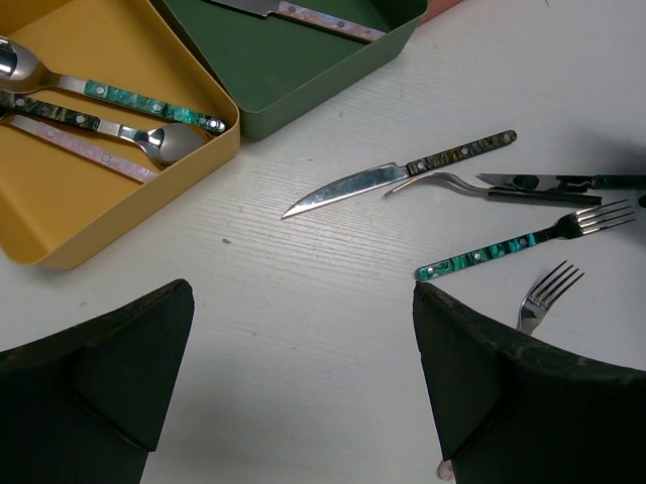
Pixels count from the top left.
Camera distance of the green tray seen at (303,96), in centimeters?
31.4 centimetres
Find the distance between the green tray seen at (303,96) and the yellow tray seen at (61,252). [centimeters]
21.0 centimetres
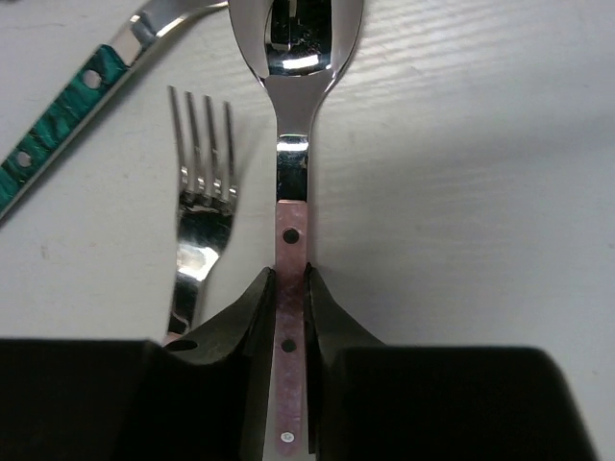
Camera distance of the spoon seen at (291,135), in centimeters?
13.3 centimetres
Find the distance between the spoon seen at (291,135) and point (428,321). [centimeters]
8.8 centimetres
